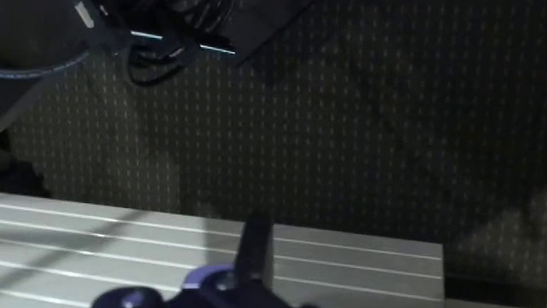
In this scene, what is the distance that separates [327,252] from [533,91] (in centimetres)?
47.4

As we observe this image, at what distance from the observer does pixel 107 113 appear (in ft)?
4.02

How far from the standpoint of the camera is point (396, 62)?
0.99 m

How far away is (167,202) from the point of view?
3.999 ft

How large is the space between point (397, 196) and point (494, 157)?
0.20m

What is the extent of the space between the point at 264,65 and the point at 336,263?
0.44m

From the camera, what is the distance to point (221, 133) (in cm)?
114.4

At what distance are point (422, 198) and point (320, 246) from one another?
247 mm

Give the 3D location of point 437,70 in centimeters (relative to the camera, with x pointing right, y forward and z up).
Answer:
(30.8, 97.2, 15.6)

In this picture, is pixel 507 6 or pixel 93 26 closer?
pixel 93 26

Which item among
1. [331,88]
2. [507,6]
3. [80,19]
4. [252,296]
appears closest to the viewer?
[252,296]

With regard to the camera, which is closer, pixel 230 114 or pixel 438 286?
pixel 438 286

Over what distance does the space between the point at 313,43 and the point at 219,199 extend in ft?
1.30

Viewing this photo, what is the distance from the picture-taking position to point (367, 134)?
3.406 feet

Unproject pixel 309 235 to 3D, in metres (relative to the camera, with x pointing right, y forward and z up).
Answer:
(0.067, 0.971, -0.152)

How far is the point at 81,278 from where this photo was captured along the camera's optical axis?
0.78 meters

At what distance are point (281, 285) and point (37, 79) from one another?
504 mm

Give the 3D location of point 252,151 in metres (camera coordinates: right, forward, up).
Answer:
(-0.043, 1.128, 0.005)

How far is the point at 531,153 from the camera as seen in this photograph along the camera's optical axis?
37.02 inches

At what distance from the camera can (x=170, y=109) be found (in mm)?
1173

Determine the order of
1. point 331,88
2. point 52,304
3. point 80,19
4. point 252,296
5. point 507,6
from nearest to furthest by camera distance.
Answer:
1. point 252,296
2. point 80,19
3. point 52,304
4. point 507,6
5. point 331,88

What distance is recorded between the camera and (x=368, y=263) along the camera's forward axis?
2.795 feet
